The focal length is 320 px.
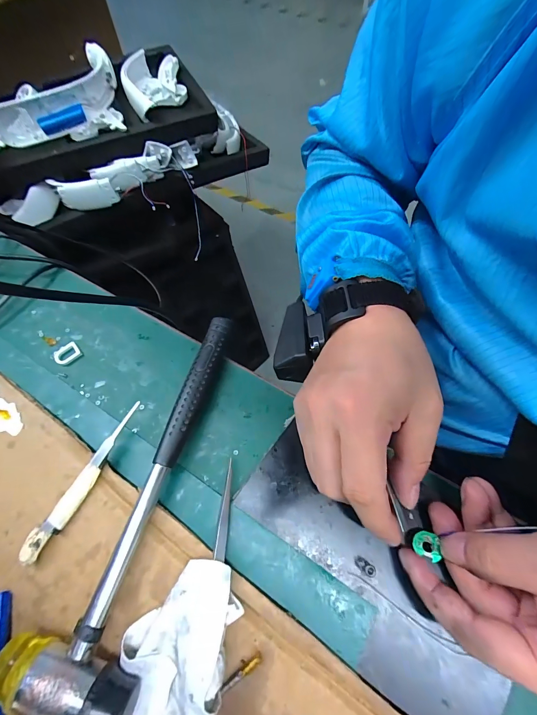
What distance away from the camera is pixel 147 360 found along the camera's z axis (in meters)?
0.282

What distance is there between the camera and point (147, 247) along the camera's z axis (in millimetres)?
583

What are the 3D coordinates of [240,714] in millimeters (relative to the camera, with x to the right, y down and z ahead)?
(-15, 196, 173)

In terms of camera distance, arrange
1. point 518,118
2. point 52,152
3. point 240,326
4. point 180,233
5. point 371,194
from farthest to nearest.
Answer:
1. point 240,326
2. point 180,233
3. point 52,152
4. point 371,194
5. point 518,118

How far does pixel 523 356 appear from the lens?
22.6 centimetres

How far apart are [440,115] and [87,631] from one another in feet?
1.175

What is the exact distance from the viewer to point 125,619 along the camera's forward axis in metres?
0.192

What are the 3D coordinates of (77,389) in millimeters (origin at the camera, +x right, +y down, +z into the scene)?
(-163, 27, 270)

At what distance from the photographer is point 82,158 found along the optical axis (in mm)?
474

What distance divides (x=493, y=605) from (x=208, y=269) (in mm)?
711

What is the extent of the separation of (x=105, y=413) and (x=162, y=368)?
0.057 m

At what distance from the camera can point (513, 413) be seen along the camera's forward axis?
245 mm

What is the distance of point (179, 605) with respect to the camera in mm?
183

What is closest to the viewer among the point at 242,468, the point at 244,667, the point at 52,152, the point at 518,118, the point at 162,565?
the point at 518,118

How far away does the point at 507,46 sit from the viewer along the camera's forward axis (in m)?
0.149

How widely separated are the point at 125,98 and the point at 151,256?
244 mm

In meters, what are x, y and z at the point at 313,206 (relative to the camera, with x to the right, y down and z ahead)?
(0.042, -0.143, 0.298)

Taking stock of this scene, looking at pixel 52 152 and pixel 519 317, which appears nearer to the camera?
pixel 519 317

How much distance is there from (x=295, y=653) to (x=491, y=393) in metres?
0.228

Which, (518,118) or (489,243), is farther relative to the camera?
(489,243)

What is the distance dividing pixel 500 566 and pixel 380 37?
338 millimetres

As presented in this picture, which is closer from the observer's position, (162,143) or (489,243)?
(489,243)

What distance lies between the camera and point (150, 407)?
0.866 ft
